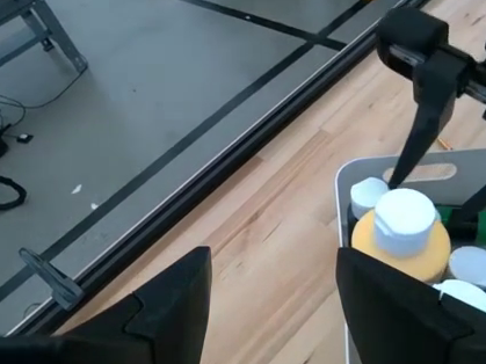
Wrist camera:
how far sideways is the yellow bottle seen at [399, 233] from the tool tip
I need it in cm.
6.2 cm to the right or so.
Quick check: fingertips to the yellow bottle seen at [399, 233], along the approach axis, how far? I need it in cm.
About 6.1 cm, forward only.
